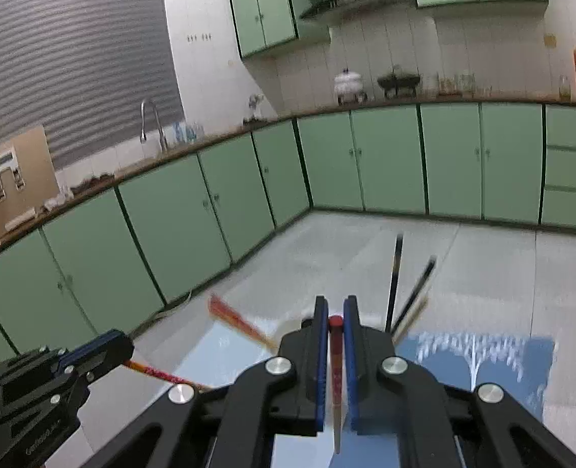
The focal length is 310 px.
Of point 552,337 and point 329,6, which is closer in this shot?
point 552,337

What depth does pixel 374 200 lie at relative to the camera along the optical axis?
2.074m

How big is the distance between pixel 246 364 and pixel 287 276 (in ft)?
3.973

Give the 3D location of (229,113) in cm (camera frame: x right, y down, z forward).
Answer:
(-50.7, -97.8, 239.1)

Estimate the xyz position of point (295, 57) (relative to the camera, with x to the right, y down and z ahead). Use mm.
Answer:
(17, -1608, 2514)

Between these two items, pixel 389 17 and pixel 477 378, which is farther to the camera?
pixel 389 17

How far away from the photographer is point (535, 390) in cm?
29.2

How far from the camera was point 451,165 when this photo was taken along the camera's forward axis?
160.4 cm

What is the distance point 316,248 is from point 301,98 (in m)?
1.538

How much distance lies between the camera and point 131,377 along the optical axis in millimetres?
1223

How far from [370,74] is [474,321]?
1978 mm

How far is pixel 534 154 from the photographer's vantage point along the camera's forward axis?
1.228 metres

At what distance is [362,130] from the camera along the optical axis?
1.885m

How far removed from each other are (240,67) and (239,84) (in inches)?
6.44

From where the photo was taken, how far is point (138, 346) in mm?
1428

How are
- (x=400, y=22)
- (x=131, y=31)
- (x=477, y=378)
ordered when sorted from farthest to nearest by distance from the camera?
(x=400, y=22) > (x=131, y=31) > (x=477, y=378)

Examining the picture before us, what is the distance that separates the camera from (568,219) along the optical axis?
1.216 metres
